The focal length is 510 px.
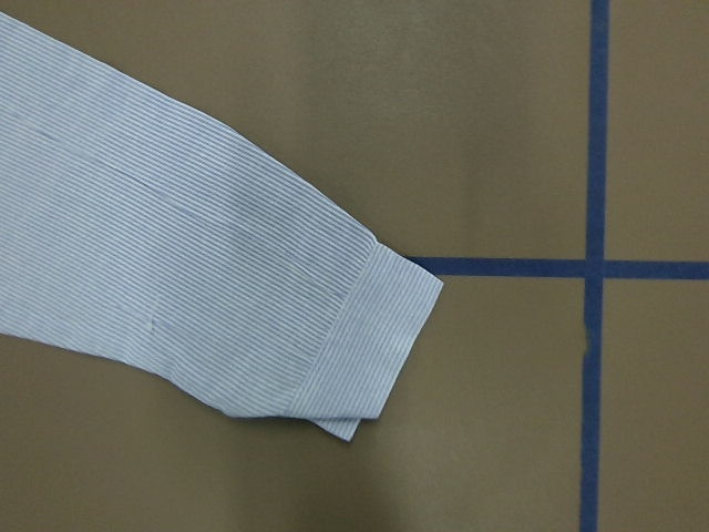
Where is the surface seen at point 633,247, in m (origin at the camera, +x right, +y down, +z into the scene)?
(0.149, -0.009, 0.276)

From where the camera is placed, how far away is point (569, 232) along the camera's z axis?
10.93 inches

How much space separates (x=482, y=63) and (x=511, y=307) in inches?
5.28

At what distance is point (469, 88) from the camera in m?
0.280

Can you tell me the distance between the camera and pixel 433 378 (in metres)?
0.283

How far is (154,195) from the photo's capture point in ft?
0.952

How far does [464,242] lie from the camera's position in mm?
281

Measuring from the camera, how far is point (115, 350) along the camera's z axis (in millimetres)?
291

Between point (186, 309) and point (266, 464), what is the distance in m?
0.098

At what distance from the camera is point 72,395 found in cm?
29.6

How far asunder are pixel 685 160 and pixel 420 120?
14.3 centimetres

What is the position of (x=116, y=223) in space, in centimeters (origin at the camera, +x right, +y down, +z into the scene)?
(-13.6, -2.3, 29.2)

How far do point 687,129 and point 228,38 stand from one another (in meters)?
0.255

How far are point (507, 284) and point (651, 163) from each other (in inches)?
3.94

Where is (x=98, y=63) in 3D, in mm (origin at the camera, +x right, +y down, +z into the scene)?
(-147, -114, 291)

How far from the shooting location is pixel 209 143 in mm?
286

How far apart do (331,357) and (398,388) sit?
41mm

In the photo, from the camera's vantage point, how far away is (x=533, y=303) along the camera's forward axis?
0.279 m
